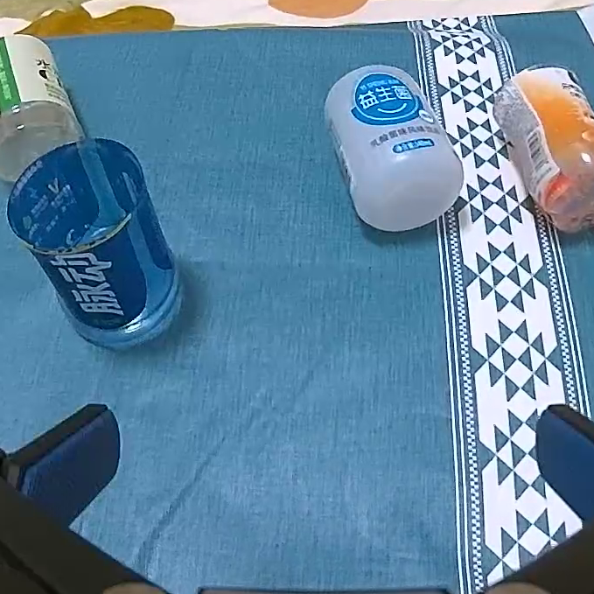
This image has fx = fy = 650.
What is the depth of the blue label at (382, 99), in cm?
34.5
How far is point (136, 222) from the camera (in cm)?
26.8
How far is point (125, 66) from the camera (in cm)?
44.7
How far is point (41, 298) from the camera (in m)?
0.337
